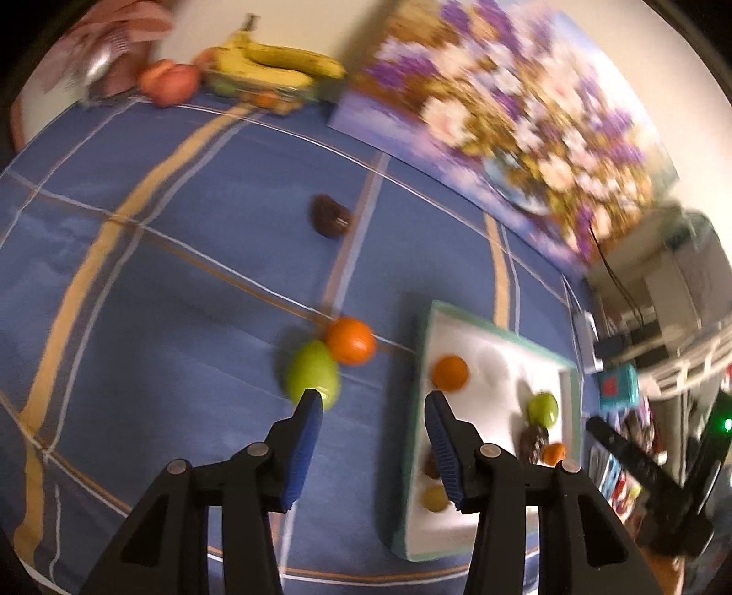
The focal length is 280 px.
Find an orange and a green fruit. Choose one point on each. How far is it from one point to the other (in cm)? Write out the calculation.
Orange: pixel (349, 339), depth ≈ 19.6 cm
Green fruit: pixel (314, 368), depth ≈ 17.7 cm
Difference across the image ≈ 2.8 cm
Depth difference = 19.6 − 17.7 = 1.9 cm
Distance = √(difference across the image² + depth difference²) = √(2.8² + 1.9²) = 3.4 cm
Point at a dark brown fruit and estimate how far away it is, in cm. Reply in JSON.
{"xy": [331, 218], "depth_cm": 24.1}
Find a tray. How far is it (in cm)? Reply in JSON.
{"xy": [509, 366], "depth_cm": 30.2}
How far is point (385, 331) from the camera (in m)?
0.248
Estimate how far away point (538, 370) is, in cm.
32.7
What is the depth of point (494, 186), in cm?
37.9
